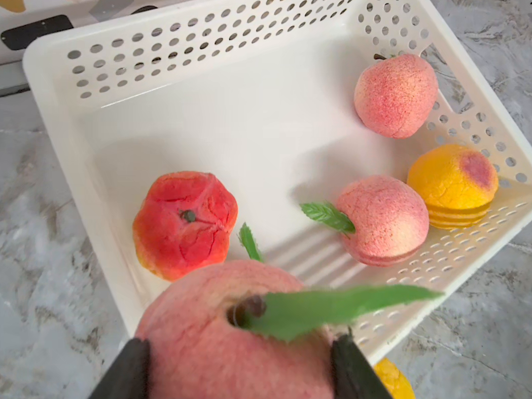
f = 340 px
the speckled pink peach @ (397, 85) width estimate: 69 mm
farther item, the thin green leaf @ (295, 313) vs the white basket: the white basket
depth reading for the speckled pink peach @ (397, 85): 303 mm
